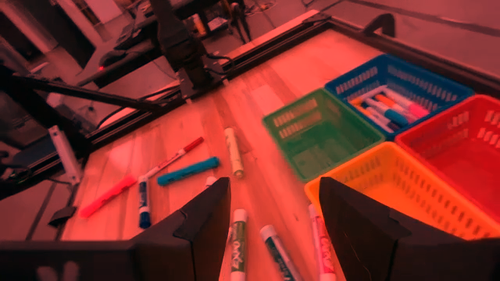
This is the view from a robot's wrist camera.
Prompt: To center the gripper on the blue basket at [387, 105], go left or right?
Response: Right.

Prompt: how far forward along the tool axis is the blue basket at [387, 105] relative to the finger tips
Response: 11.1 inches.

